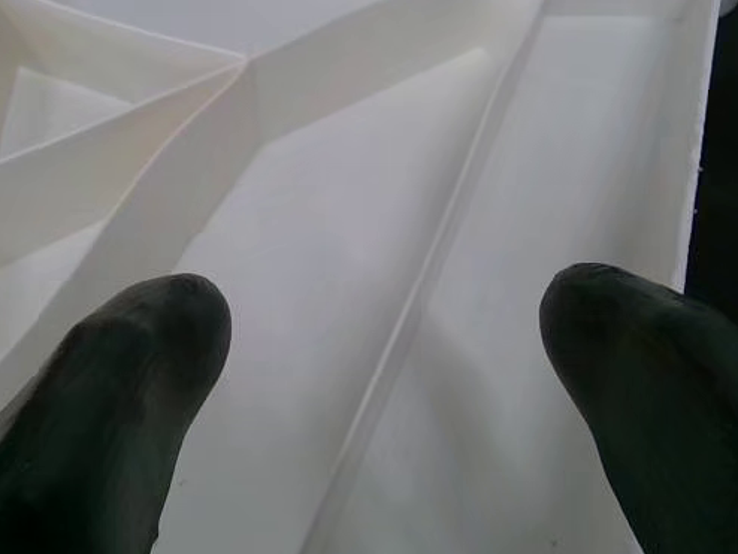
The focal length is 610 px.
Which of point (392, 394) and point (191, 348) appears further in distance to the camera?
point (392, 394)

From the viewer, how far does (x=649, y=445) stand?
76 mm

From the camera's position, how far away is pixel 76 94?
0.639 ft

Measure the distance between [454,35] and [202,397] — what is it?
16.3 centimetres

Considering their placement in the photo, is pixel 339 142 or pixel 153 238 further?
pixel 339 142

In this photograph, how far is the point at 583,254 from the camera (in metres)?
0.169

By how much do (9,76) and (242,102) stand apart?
0.089m

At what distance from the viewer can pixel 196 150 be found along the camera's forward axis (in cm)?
16.0

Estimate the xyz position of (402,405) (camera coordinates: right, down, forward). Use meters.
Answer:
(0.008, 0.030, 0.146)

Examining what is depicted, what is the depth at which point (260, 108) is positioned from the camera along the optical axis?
0.181m

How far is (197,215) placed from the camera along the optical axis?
17.1cm

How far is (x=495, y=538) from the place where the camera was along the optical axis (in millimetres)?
130

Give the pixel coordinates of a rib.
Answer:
(420, 290)

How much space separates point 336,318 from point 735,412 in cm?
10.7

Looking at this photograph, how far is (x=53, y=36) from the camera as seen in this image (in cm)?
17.9

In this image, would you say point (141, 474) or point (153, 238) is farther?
point (153, 238)

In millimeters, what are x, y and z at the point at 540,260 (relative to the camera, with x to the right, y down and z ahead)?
(46, -5, 169)

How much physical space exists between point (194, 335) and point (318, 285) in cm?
8.0
